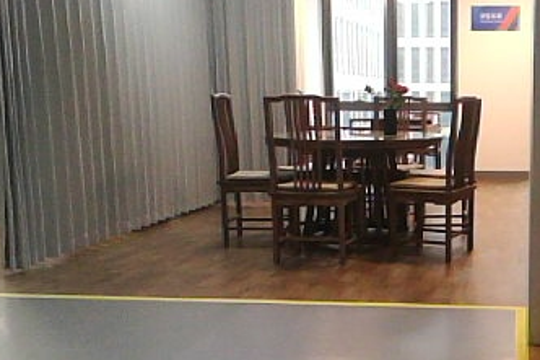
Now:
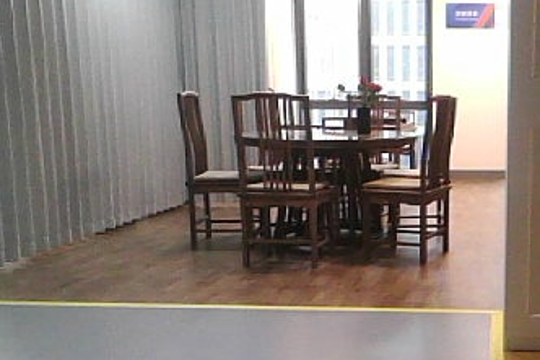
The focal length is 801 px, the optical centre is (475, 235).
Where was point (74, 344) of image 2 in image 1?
[113, 336]
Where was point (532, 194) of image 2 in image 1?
out of view
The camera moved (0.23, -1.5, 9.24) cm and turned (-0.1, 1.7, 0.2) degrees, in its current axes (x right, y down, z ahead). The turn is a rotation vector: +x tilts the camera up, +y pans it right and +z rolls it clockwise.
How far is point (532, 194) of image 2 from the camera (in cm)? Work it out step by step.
In image 1: out of view, so can't triangulate
Depth by eye ≈ 341.8 cm
